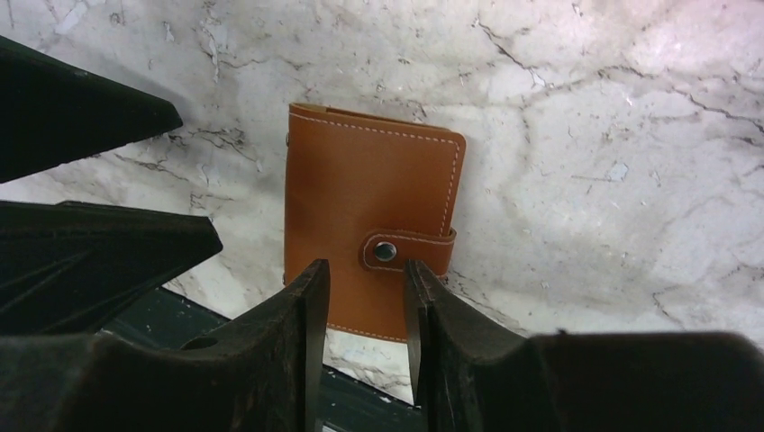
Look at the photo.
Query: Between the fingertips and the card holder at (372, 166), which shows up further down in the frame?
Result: The fingertips
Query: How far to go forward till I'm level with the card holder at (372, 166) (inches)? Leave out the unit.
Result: 1.5
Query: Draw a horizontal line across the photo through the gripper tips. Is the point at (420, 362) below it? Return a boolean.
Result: True
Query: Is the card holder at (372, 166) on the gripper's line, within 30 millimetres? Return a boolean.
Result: True
